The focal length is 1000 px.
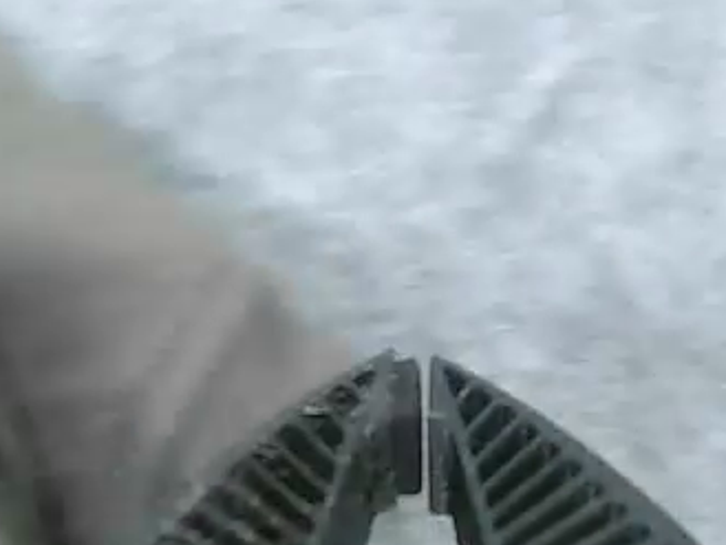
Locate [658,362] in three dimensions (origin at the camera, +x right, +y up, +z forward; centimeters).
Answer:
(4.8, -1.5, 16.0)

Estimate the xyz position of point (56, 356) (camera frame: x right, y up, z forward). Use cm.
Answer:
(-4.4, -1.2, 15.2)

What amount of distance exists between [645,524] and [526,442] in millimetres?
22

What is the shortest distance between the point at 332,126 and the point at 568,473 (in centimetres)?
6.9

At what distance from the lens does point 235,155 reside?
155 mm

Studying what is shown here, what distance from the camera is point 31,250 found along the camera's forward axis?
5.81 inches

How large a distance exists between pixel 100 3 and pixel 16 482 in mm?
71

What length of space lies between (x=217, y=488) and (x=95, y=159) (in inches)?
2.52

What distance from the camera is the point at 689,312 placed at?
0.520 feet

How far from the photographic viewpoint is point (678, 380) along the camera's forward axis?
16.1 cm

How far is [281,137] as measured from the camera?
6.06 inches

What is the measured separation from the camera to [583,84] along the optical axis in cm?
15.2

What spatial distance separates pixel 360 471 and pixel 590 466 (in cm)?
2.6

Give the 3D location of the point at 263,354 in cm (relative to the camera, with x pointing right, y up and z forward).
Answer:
(-1.5, -1.2, 15.4)

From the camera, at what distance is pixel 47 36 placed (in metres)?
0.15

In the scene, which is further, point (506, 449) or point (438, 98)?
point (438, 98)

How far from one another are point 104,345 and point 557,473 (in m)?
0.07

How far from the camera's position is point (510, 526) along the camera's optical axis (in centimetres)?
10.1

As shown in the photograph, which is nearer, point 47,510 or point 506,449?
point 506,449

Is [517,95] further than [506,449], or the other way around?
[517,95]

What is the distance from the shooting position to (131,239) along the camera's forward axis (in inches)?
5.87
